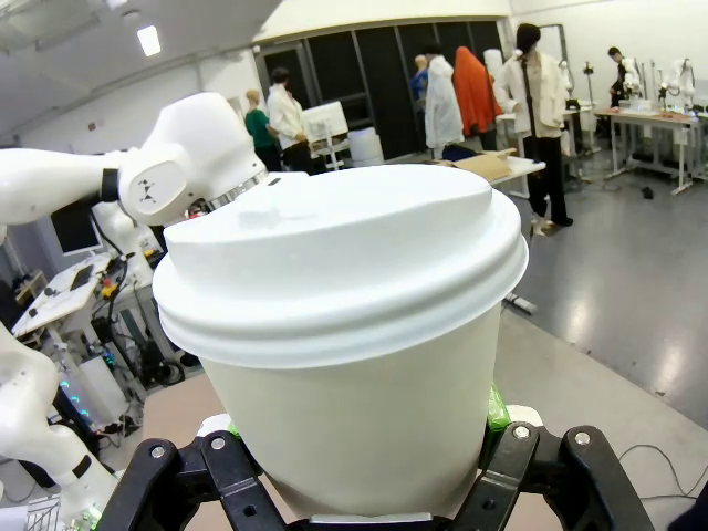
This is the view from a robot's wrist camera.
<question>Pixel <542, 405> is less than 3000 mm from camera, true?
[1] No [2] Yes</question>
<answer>[2]</answer>
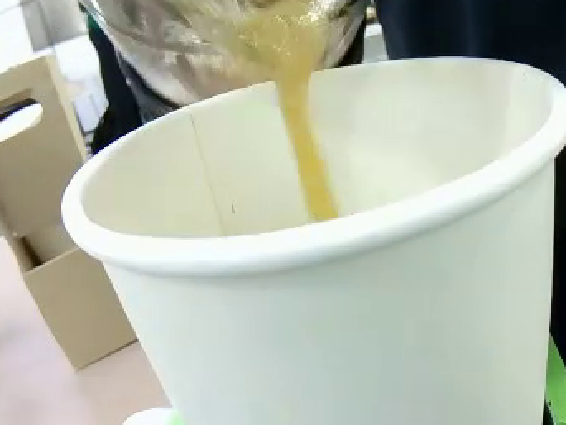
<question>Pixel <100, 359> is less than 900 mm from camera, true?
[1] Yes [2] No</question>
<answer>[1]</answer>
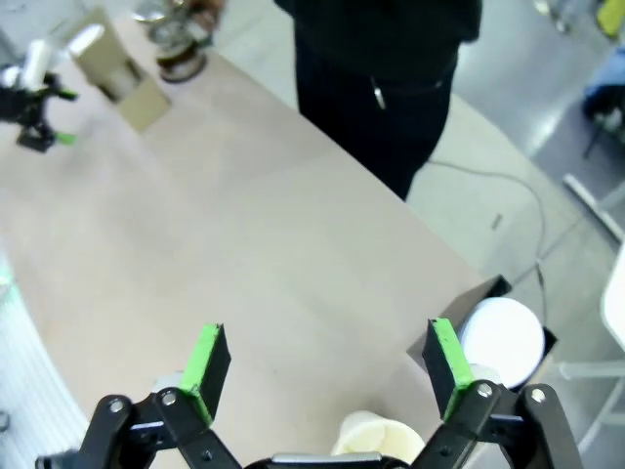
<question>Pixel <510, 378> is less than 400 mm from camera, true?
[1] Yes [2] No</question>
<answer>[1]</answer>
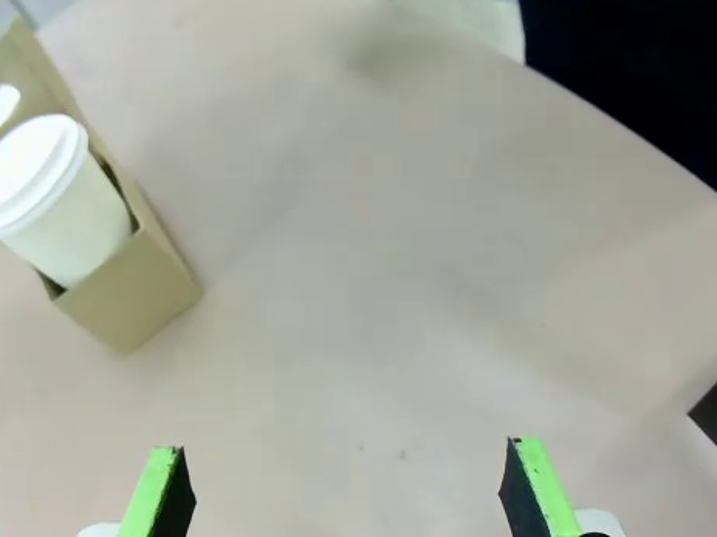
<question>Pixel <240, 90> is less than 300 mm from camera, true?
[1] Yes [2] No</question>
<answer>[2]</answer>
